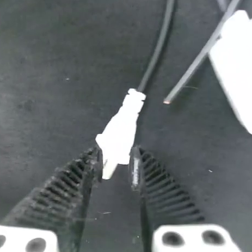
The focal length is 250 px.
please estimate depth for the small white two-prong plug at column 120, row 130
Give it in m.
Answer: 0.135 m from the camera.
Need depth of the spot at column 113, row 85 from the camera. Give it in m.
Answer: The camera is 0.136 m from the spot at column 113, row 85.
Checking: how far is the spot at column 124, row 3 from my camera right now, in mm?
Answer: I'd estimate 118 mm.
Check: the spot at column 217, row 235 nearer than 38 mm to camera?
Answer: no
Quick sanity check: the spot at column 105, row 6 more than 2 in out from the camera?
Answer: yes
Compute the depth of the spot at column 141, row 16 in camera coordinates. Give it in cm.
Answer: 12.0 cm from the camera.
